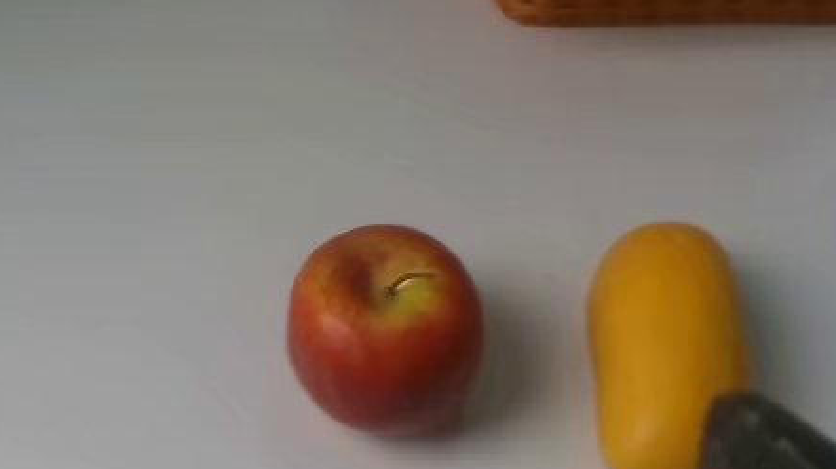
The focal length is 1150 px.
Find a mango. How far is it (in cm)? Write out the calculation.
Position in the image: (665, 325)
Edges: (593, 366), (745, 350)
Apparent size = √((745 - 593)² + (366 - 350)²) = 153 px
True size ≈ 5.8 cm
Depth = focal length × true size / apparent size = 1150 × 5.8 / 153 = 43.6 cm
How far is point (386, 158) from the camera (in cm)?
57.9
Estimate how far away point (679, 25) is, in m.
0.642
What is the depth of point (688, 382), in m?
0.439
